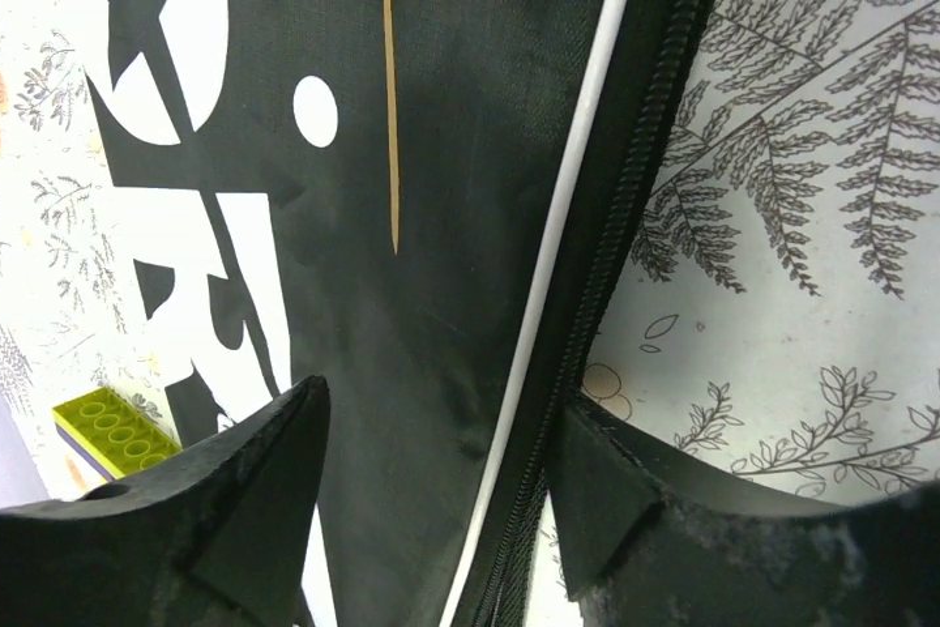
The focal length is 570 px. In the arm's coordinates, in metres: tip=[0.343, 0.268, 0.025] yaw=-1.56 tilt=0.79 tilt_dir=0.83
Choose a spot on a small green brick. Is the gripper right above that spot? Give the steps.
Small green brick: at (101, 421)
Going straight down, the gripper lands at: (461, 370)
Error right in the image ≈ -0.243 m
Error up in the image ≈ -0.099 m
Image right, in the arm's axes = (cos(yaw), sin(yaw)) = (cos(-1.56), sin(-1.56)) = (0.011, -1.000)
Image up, in the arm's axes = (-sin(yaw), cos(yaw)) = (1.000, 0.011)
Move = error right × image right + error up × image up = -0.243 × (0.011, -1.000) + (-0.099) × (1.000, 0.011) = (-0.102, 0.242) m
Target = tip + move = (0.343, 0.268) + (-0.102, 0.242) = (0.241, 0.510) m
Length of the move = √((-0.102)² + 0.242²) = 0.263 m
Lined up (within 0.02 m)? 0.263 ≥ 0.02, so no
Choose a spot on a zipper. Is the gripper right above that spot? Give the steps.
Zipper: at (512, 588)
Going straight down, the gripper lands at: (461, 370)
Error right in the image ≈ 0.019 m
Error up in the image ≈ -0.069 m
Image right, in the arm's axes = (cos(yaw), sin(yaw)) = (cos(-1.56), sin(-1.56)) = (0.011, -1.000)
Image up, in the arm's axes = (-sin(yaw), cos(yaw)) = (1.000, 0.011)
Move = error right × image right + error up × image up = 0.019 × (0.011, -1.000) + (-0.069) × (1.000, 0.011) = (-0.069, -0.020) m
Target = tip + move = (0.343, 0.268) + (-0.069, -0.020) = (0.274, 0.248) m
Length of the move = √((-0.069)² + (-0.020)²) = 0.072 m
Lined up (within 0.02 m)? 0.072 ≥ 0.02, so no
